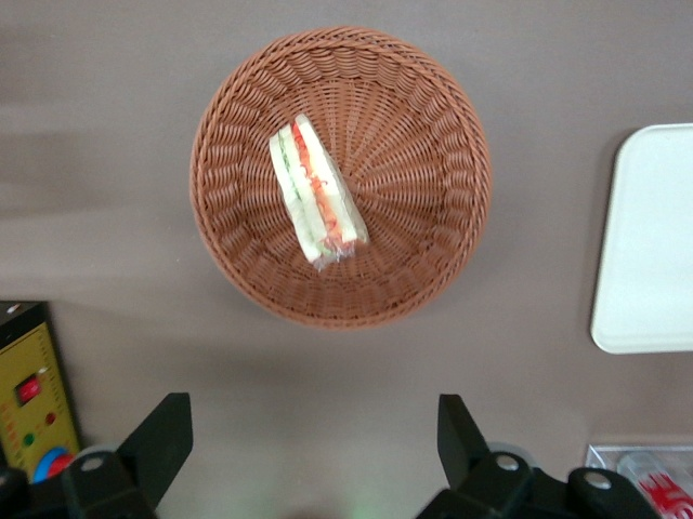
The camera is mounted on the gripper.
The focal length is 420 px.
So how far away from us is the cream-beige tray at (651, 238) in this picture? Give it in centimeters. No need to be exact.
Approximately 47 cm.
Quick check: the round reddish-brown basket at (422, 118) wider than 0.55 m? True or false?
False
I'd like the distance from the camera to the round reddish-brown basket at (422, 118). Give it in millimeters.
That's 424 mm.
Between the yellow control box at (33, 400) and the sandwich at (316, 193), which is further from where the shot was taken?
The yellow control box, it's more distant.
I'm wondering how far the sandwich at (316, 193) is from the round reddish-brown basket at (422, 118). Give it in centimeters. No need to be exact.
Close to 15 cm.
